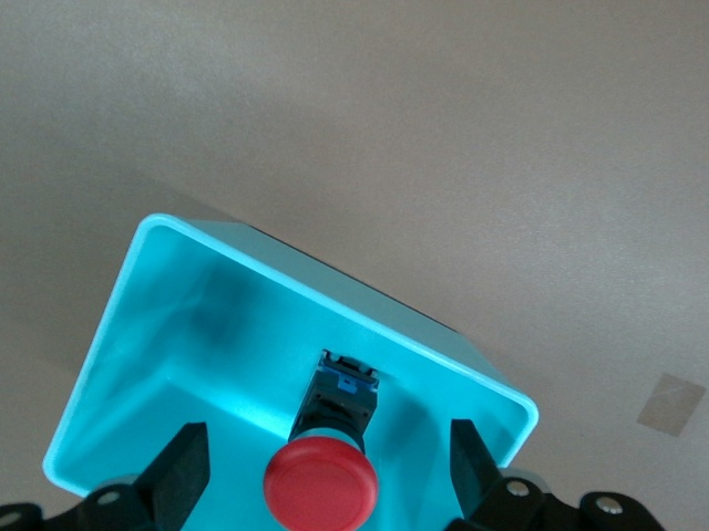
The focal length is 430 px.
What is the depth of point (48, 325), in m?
0.218
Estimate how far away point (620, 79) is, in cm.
18.5
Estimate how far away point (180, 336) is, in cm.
21.5
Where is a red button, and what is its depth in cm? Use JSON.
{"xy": [321, 487], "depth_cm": 14.0}
